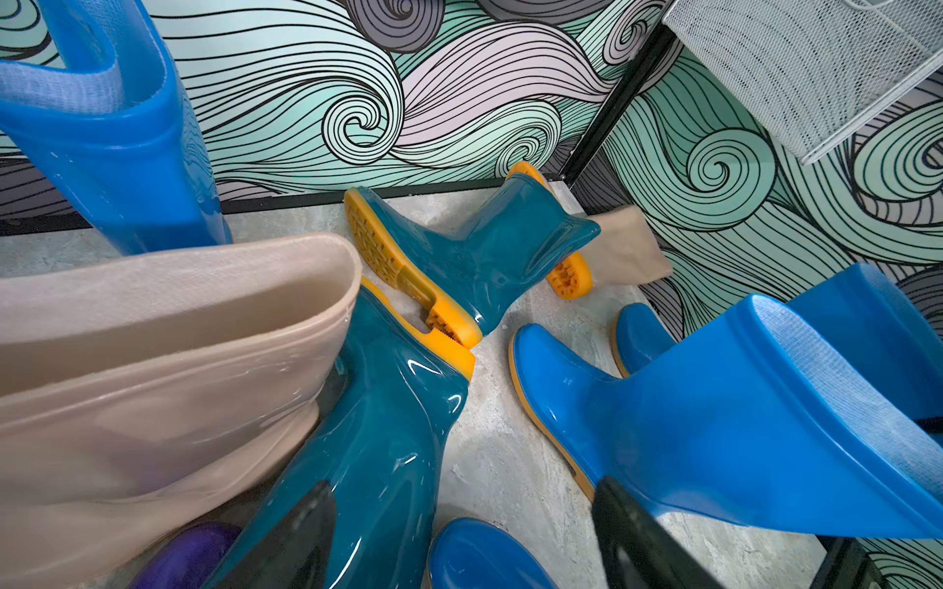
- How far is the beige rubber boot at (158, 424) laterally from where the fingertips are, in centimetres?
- Maybe 11.9 centimetres left.
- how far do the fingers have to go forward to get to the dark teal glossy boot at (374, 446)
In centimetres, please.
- Around 13.9 centimetres forward.
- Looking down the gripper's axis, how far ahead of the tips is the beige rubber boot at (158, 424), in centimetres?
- About 3.2 centimetres.
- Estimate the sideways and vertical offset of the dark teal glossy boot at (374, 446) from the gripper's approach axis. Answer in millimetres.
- It's 78 millimetres left and 146 millimetres down in the gripper's frame.
